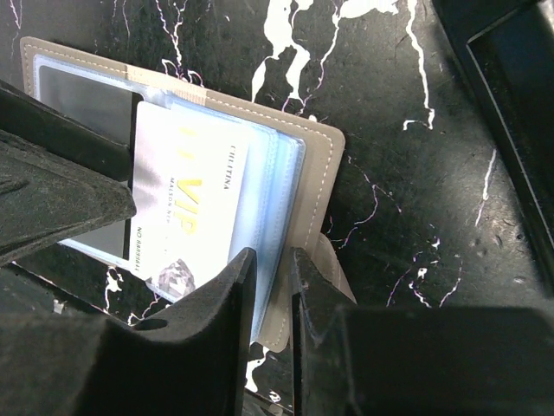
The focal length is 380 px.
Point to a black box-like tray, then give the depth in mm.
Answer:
(545, 173), 92 mm

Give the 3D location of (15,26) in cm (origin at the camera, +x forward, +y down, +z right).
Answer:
(18.5, -8.8, -12.6)

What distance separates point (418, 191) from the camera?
0.138m

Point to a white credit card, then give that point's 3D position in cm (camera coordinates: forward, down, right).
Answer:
(182, 199), at (16.1, -0.4, -4.0)

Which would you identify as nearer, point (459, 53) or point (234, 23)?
point (459, 53)

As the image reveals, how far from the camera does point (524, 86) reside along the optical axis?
86mm

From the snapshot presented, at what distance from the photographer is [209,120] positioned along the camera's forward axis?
146 millimetres

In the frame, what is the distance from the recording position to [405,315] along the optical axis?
0.033 m

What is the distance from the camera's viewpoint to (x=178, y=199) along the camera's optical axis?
6.36 inches

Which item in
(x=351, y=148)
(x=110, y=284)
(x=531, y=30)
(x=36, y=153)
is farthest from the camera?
(x=110, y=284)

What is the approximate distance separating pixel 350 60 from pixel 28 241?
12.7 cm

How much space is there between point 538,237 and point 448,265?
0.045 meters

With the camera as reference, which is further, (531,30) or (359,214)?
(359,214)

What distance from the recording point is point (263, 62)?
0.476 ft

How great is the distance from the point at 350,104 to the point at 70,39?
0.134 metres

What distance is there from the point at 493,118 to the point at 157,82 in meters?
0.130

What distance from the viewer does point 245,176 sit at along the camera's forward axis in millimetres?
146

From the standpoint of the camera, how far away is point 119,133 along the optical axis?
171 mm

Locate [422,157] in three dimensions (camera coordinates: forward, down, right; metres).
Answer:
(0.133, -0.018, 0.053)
